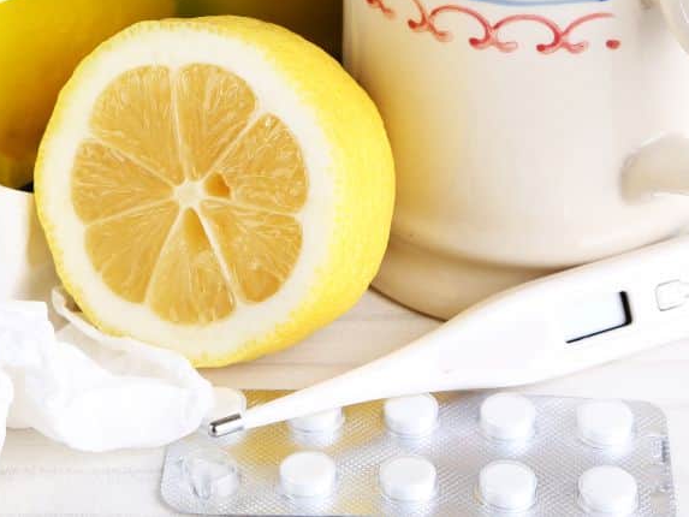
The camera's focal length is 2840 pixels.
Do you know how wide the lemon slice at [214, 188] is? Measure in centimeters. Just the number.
6.8
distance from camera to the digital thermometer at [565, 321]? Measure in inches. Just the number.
22.8
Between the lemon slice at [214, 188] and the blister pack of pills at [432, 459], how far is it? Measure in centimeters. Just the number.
7.1
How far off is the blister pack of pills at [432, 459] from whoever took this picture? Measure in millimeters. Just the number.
561
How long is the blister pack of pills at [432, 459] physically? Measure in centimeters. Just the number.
9.9
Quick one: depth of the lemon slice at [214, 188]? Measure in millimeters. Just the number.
579
